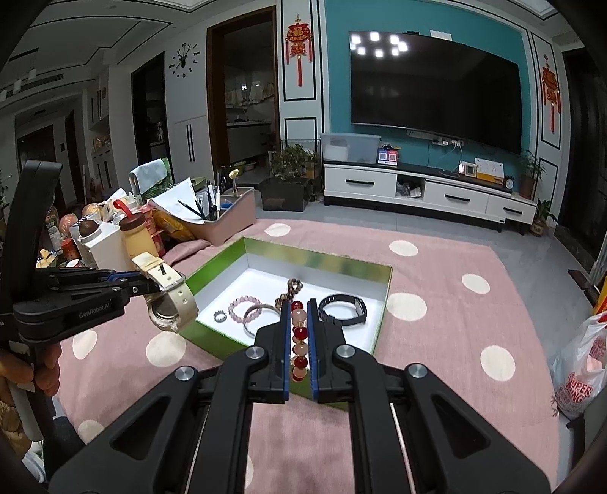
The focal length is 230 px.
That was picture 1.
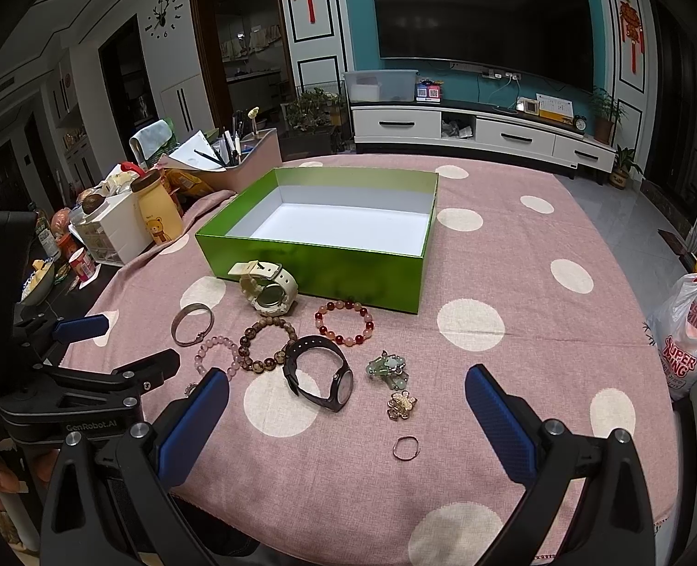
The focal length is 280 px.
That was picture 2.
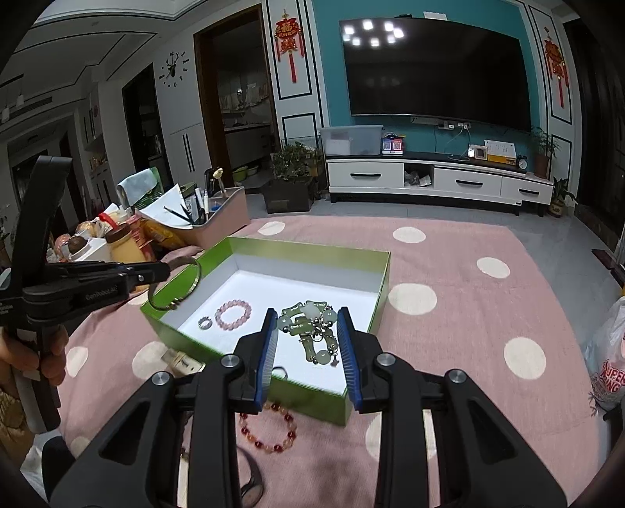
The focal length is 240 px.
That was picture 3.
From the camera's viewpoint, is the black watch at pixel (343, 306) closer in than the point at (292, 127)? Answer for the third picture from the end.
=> yep
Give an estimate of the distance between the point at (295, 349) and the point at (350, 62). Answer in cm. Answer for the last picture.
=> 213.1 centimetres
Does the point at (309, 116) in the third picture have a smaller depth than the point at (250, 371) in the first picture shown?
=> nope
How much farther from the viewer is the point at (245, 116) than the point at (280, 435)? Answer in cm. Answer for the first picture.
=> 356.4 centimetres
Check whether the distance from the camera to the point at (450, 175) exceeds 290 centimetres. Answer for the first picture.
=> nope
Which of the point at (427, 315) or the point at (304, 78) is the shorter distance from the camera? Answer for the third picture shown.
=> the point at (427, 315)
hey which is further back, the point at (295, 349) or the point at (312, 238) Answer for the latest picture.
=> the point at (312, 238)
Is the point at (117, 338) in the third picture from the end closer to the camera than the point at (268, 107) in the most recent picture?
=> yep
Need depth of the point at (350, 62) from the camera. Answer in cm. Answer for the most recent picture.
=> 150.6 centimetres
